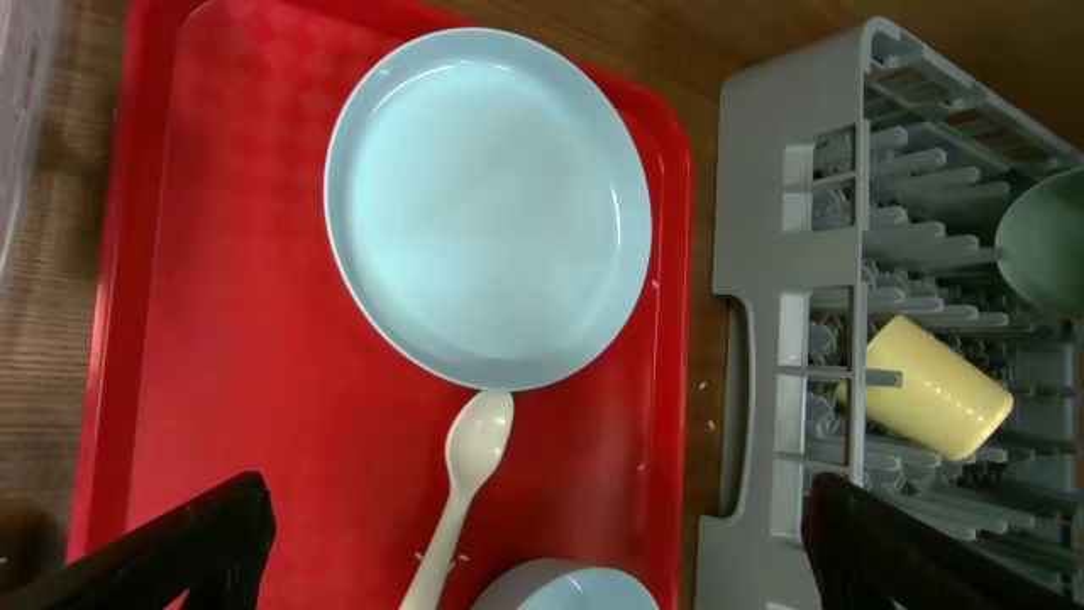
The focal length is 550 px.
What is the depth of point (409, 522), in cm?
26.9
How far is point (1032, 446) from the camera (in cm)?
49.6
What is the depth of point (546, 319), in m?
0.310
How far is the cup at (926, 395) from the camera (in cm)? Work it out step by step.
Actual size ~ 6.3 cm
Opposite edges: (899, 434), (956, 354)
Apparent size = sqrt((956 - 899)**2 + (434 - 354)**2) = 98 px
Depth = focal length * actual size / apparent size = 550 * 6.3 / 98 = 35.4 cm
